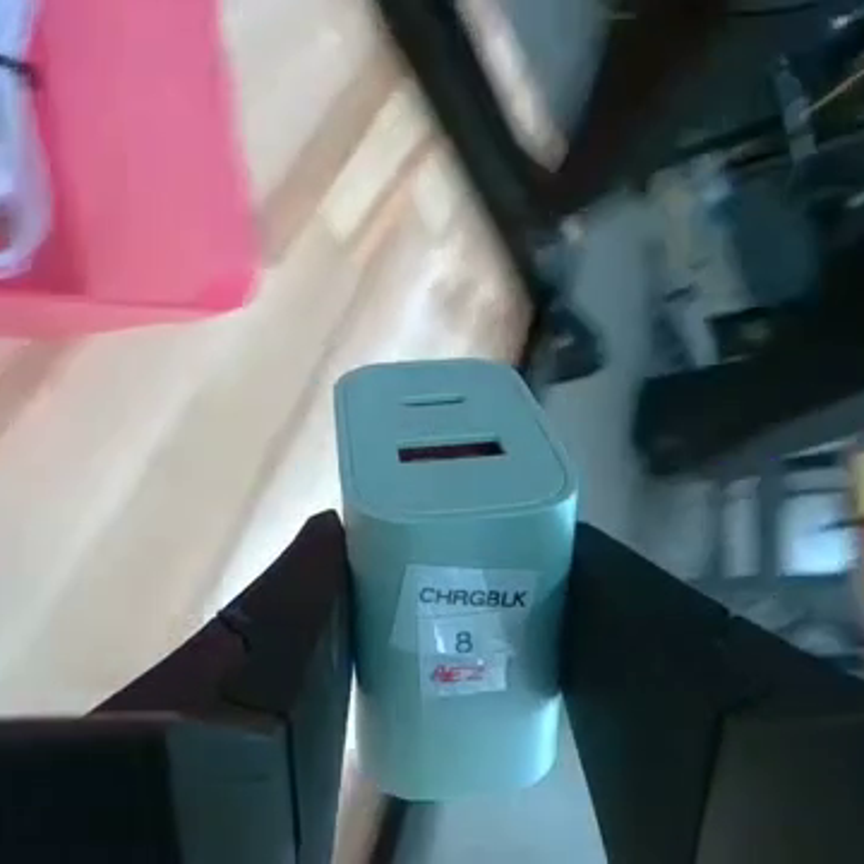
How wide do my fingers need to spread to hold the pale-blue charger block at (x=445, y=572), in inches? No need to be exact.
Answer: 1 in.
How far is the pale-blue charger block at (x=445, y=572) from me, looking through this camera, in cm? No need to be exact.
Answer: 8 cm.
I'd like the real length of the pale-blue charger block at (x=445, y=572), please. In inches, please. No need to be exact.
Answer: 2 in.
